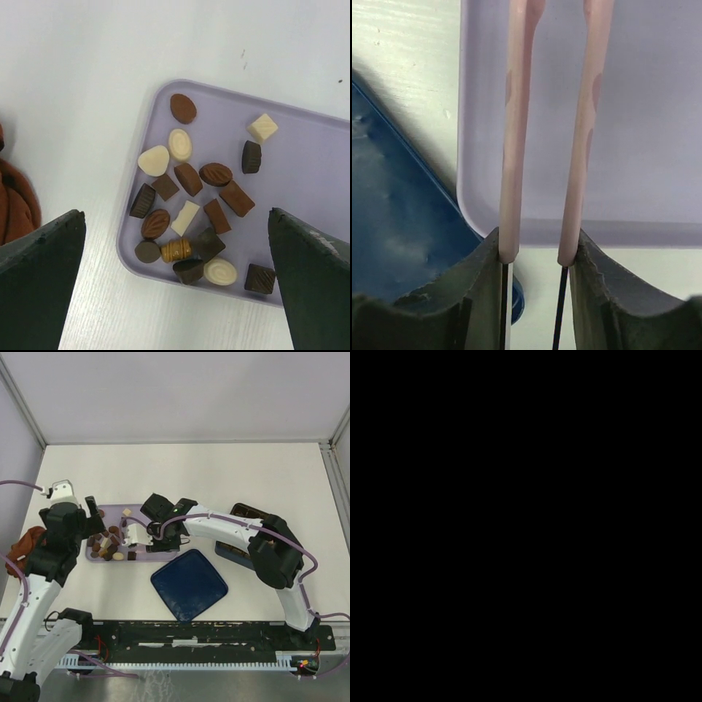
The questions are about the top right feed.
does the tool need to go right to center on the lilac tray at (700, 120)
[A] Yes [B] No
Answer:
A
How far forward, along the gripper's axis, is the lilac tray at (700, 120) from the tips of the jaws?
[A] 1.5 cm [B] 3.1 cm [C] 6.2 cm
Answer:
C
